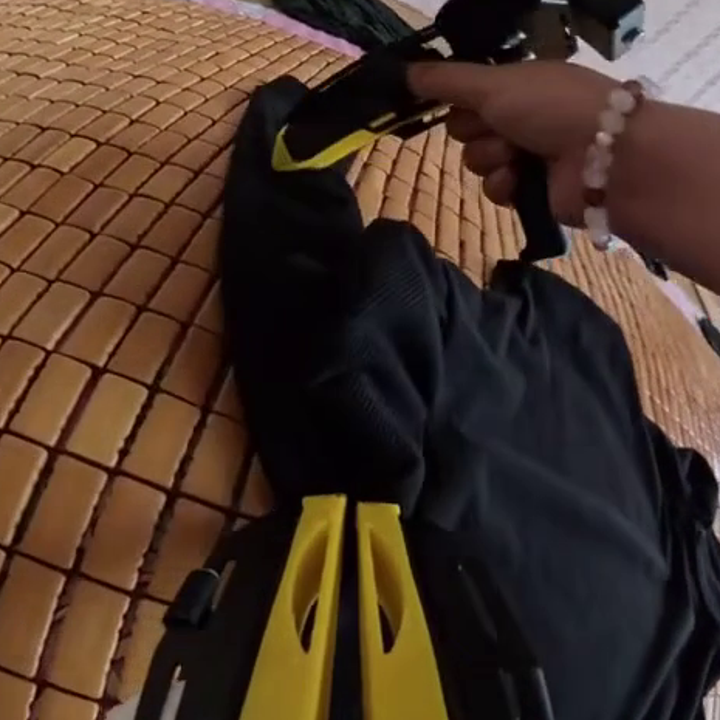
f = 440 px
Prompt: distance from camera to the spot at (102, 425)?
Response: about 18.2 cm

Prompt: What depth would a depth sensor at the camera report for the spot at (564, 378)?
Response: about 39.1 cm

Prompt: Looking at this photo, what's the depth of the spot at (31, 499)?
Response: about 14.8 cm

Prompt: Between the spot at (521, 398) and the spot at (116, 590), which is nearer the lens?
Response: the spot at (116, 590)

Prompt: Less than 20 cm between the lens and the spot at (497, 288)? Yes or no?
Response: no

